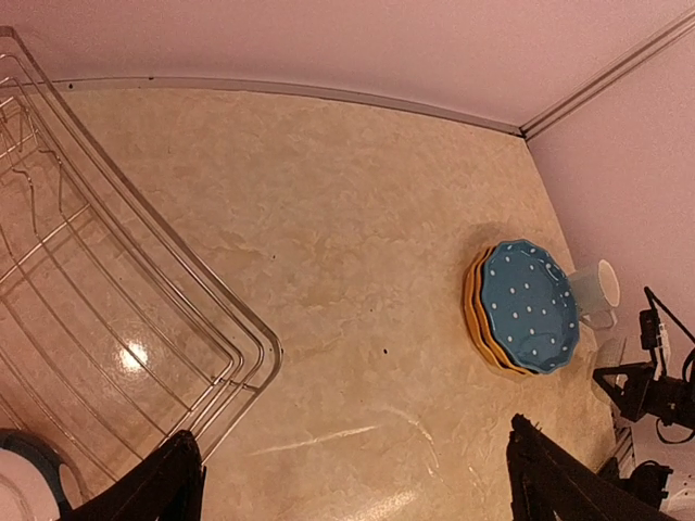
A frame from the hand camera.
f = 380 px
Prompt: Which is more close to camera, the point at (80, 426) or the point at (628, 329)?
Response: point at (80, 426)

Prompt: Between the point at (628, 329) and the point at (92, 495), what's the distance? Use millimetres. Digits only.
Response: 905

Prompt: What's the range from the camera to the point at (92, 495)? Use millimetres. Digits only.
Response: 229

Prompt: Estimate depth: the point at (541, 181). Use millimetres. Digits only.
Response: 738

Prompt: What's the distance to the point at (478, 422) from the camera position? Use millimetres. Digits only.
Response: 445

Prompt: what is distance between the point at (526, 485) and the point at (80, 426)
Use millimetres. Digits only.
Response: 327

